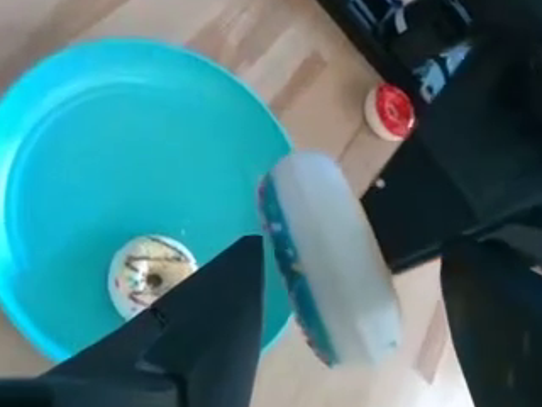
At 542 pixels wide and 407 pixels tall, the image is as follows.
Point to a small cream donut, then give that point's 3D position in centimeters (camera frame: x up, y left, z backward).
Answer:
[149, 273], at (-3.6, 6.2, -29.3)

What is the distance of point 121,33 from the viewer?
34.7cm

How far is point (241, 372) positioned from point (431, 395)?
0.37 meters

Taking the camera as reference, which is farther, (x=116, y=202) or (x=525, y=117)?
(x=116, y=202)

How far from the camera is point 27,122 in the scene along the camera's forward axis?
0.938 ft

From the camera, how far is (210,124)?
0.36 meters

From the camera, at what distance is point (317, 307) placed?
0.11 meters

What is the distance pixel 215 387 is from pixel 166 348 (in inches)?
0.41

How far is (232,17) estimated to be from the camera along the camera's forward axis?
40.6 centimetres

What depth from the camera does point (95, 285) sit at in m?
0.29

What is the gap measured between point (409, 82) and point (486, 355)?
0.43 metres

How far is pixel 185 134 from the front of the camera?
0.35m

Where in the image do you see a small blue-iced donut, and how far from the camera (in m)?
(324, 285), 0.108 m

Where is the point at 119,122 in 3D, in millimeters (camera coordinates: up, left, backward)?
(46, 86, -323)

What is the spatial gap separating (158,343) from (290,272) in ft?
0.15

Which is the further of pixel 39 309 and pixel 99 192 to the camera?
pixel 99 192

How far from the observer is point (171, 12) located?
0.38 meters

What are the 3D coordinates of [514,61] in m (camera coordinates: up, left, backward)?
(0.034, -0.058, -0.127)

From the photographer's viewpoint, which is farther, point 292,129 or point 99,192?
point 292,129
